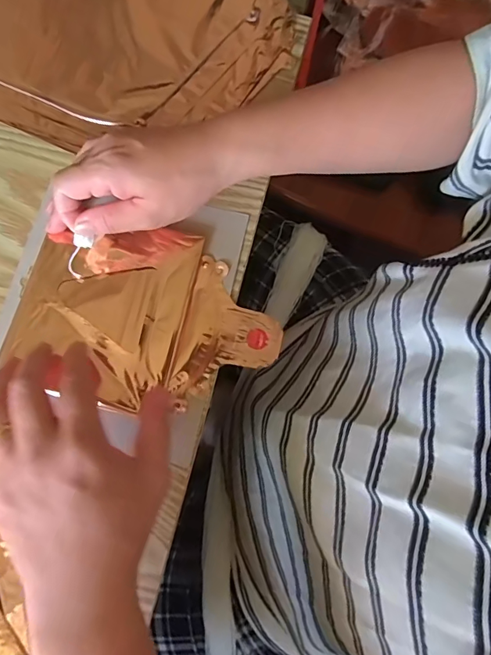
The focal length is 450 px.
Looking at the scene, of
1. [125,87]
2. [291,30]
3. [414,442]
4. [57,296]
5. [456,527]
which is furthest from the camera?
[291,30]

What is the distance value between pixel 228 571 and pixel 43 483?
0.315 m

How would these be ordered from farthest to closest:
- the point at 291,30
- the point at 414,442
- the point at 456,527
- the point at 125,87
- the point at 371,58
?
the point at 371,58
the point at 291,30
the point at 125,87
the point at 414,442
the point at 456,527

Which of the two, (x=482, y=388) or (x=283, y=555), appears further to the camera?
(x=283, y=555)

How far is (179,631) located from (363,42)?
845 mm

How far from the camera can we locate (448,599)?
0.719 ft

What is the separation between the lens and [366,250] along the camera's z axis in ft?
2.227

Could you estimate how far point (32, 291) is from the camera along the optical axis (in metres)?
0.313

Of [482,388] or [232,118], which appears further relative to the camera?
[232,118]

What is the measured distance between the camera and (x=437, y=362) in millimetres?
270

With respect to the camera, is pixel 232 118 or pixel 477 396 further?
pixel 232 118

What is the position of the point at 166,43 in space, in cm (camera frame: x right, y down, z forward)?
(-7.0, -25.4, 36.2)

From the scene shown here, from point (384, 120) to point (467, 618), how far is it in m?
0.263

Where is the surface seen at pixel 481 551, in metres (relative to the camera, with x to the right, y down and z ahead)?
(0.093, 0.089, 0.216)

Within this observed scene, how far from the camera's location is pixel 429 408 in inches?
10.45

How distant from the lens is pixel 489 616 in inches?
8.13

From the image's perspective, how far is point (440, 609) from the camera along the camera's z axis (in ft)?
0.721

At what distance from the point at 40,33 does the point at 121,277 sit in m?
0.245

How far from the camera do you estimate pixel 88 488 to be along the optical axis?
228 mm

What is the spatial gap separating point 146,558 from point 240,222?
0.803ft

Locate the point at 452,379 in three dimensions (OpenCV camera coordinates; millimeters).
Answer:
(103, 23, 258)

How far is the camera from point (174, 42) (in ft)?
1.198

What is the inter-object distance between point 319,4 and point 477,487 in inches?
30.24
